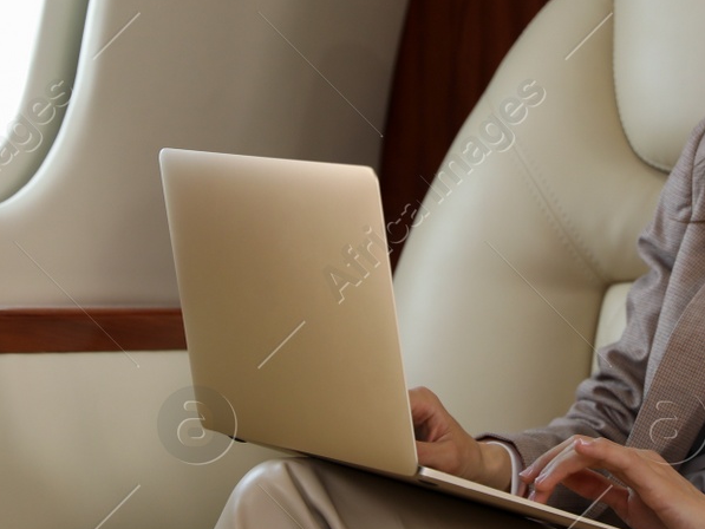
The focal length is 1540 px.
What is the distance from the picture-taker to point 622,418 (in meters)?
1.50

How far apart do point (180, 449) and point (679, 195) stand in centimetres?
58

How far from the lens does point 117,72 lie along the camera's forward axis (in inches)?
77.2

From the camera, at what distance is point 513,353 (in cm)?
168

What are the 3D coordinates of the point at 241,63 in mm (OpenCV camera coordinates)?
(-153, -279, 2131)

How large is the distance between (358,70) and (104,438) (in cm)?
90

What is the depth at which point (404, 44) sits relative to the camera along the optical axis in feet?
7.74

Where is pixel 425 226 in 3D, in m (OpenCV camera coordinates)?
(0.09, -0.04, 1.77)

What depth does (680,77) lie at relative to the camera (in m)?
1.64

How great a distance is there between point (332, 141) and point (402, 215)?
0.51ft

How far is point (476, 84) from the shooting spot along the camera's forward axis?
2.27 m

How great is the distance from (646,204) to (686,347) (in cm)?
30

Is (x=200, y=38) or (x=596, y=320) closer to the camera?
(x=596, y=320)

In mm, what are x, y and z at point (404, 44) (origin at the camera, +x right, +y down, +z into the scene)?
(81, -340, 2358)

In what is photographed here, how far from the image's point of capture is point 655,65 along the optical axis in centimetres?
166

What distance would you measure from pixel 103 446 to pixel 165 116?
599 mm

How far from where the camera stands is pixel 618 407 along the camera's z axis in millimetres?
1493

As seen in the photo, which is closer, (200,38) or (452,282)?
(452,282)

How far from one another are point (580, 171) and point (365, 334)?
2.31ft

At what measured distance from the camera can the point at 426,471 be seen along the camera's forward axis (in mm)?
1068
